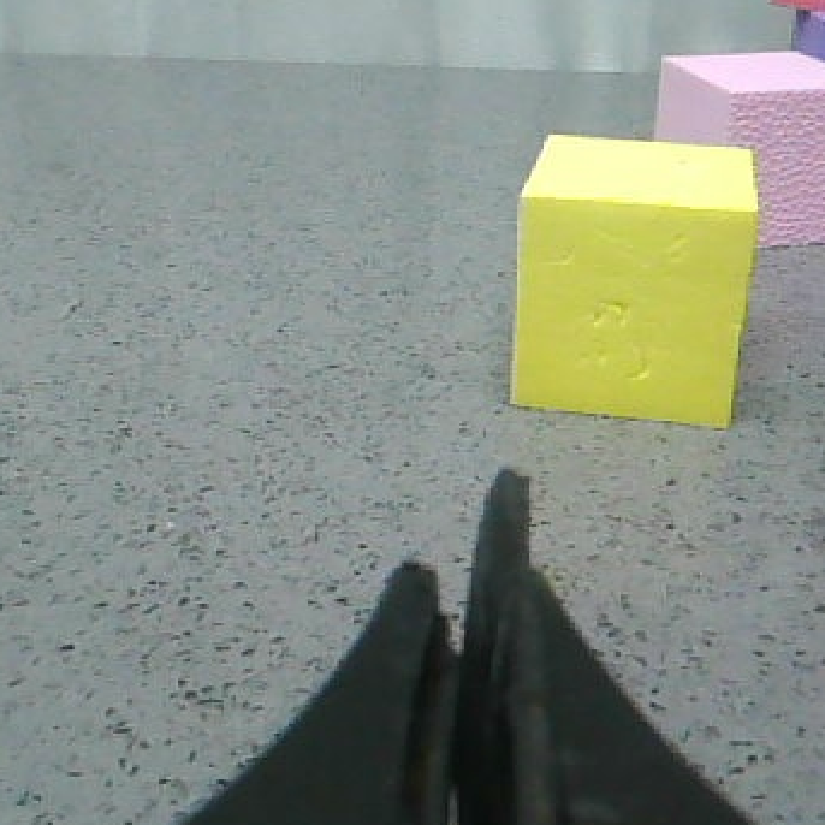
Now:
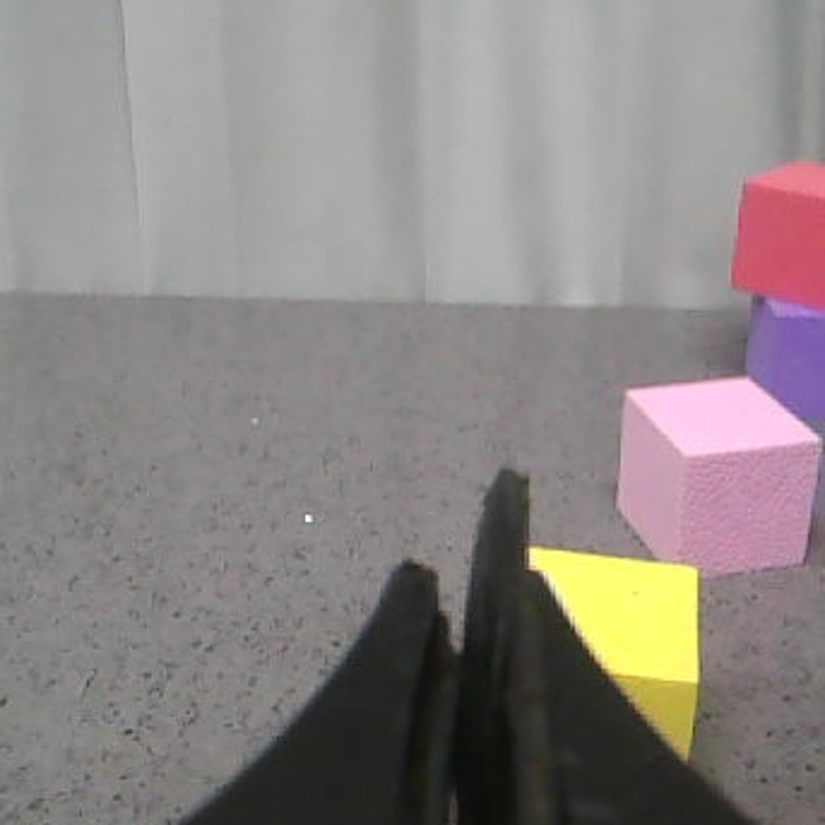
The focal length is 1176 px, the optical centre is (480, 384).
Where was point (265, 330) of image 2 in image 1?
[268, 84]
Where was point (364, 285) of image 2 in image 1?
[373, 49]
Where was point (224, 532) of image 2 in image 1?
[224, 214]
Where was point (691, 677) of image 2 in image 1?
[749, 209]
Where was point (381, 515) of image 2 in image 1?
[393, 205]
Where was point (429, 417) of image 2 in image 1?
[444, 141]
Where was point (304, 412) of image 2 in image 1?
[309, 137]
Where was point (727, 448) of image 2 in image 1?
[776, 89]
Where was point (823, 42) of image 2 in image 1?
out of view
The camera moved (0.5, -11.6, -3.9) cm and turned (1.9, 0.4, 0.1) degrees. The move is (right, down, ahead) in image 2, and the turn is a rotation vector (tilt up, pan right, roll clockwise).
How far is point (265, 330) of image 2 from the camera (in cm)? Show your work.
In image 1: (268, 84)
Lens distortion: small
Without the rotation = (268, 84) rotated by (-1.9, -0.4, -0.1) degrees = (261, 125)
Disparity in y = 125 - 330 = -205 px
Pixels from centre = 125 - 384 = -259 px
Depth = (focal length * move down - pixels from centre * move ahead) / disparity = (1176 * (-11.6) - (-259) * (-3.9)) / (-205) = (-13641.6 - 1010.1) / (-205) = -14651.7 / (-205) = 71.5 cm
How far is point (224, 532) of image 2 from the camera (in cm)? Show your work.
In image 1: (224, 214)
Lens distortion: small
Without the rotation = (224, 214) rotated by (-1.9, -0.4, -0.1) degrees = (216, 254)
Disparity in y = 254 - 532 = -278 px
Pixels from centre = 254 - 384 = -130 px
Depth = (focal length * move down - pixels from centre * move ahead) / disparity = (1176 * (-11.6) - (-130) * (-3.9)) / (-278) = (-13641.6 - 507) / (-278) = -14148.6 / (-278) = 50.9 cm
